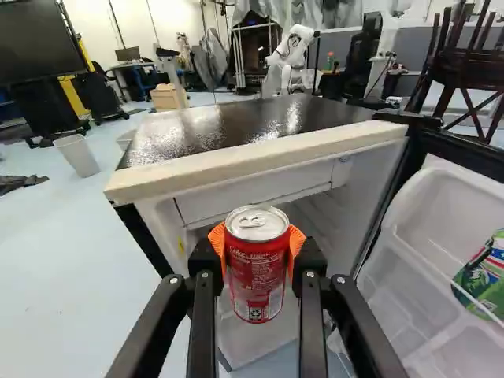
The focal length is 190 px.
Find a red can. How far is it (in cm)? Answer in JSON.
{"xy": [260, 283], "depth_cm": 16.2}
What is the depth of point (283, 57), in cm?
200.3
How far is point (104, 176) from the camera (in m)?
1.972
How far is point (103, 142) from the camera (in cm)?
287.8
